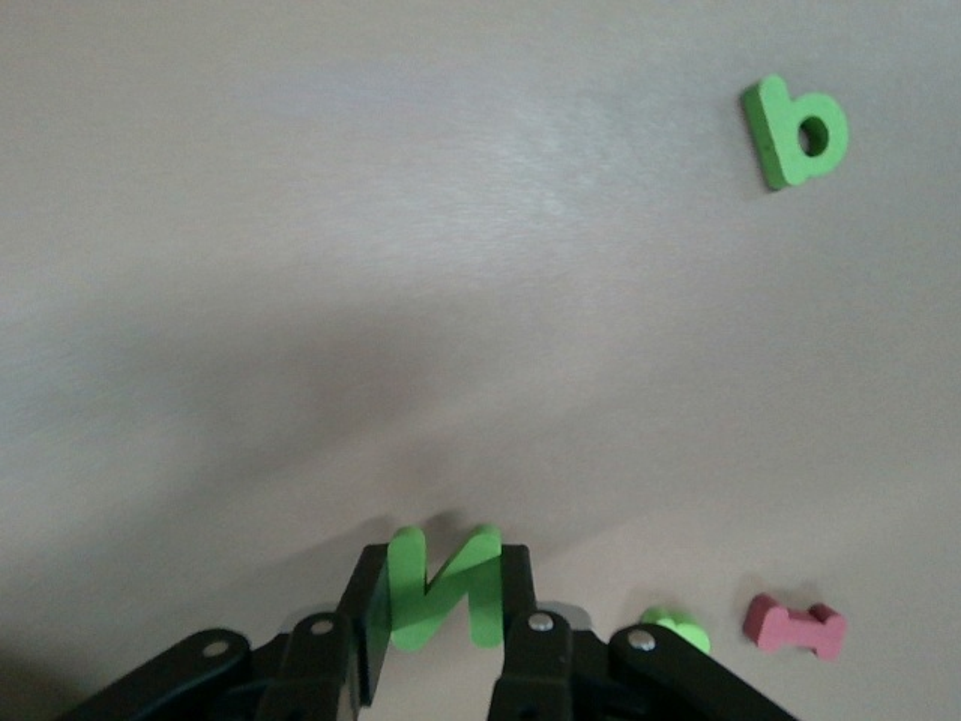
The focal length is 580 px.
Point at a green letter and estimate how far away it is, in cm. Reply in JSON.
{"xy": [778, 119], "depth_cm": 16.4}
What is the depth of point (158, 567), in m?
0.163
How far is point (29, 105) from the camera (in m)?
0.141
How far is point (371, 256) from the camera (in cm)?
15.9
